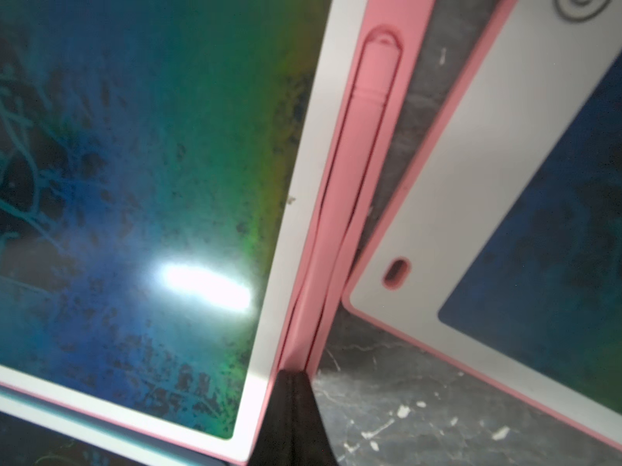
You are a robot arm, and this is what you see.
Input: Between the surface at (341, 375) and the surface at (462, 186), which is further from where the shot was taken?
Output: The surface at (341, 375).
Input: Kindly provide the distance between the surface at (454, 333) and the surface at (341, 375).
Output: 42 millimeters.
Input: Report the depth value at the surface at (128, 174).
Output: 82 millimeters.
